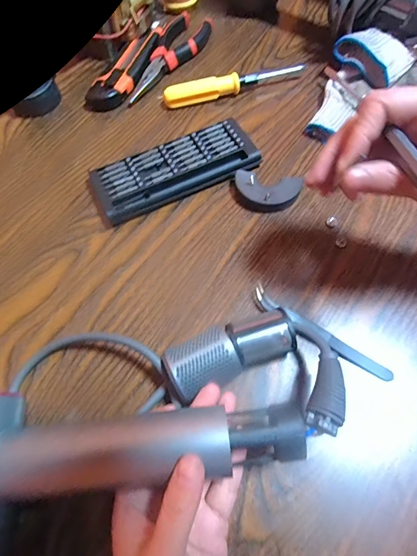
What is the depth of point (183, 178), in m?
0.327
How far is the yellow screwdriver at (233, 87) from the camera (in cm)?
38.6
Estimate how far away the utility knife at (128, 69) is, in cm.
40.6
